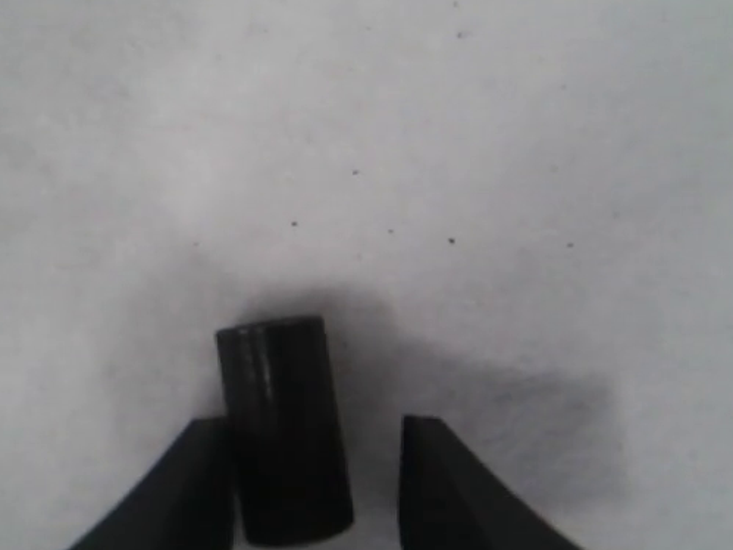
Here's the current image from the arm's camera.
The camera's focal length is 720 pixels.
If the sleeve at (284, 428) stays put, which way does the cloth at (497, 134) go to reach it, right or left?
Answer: Left
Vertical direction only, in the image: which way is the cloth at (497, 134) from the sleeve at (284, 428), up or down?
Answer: Up
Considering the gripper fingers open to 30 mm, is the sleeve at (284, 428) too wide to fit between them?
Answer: No
